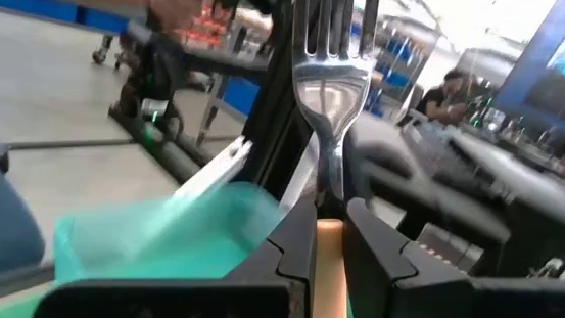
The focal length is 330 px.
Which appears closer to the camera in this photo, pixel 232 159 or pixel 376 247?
pixel 376 247

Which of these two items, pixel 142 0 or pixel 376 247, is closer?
pixel 376 247

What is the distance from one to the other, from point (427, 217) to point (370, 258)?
55.7cm

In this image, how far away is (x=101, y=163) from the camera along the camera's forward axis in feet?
5.551

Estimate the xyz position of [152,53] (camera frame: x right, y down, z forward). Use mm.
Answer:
(-171, -139, 440)

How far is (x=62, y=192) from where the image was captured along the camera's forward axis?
140.4cm

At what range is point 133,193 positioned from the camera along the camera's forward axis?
1578mm

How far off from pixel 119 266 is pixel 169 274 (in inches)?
1.55

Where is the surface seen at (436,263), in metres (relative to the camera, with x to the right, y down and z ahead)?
(0.030, 0.020, 0.063)

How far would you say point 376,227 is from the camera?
81 mm

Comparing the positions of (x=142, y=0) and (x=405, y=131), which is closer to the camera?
(x=142, y=0)

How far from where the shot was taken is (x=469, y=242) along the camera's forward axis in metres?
0.577

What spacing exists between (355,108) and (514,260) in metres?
0.636

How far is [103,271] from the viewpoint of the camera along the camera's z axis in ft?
0.847

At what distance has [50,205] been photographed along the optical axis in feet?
4.323

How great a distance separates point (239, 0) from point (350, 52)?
343mm

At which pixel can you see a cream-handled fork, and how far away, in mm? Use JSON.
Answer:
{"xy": [325, 69], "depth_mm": 110}

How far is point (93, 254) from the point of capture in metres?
0.247
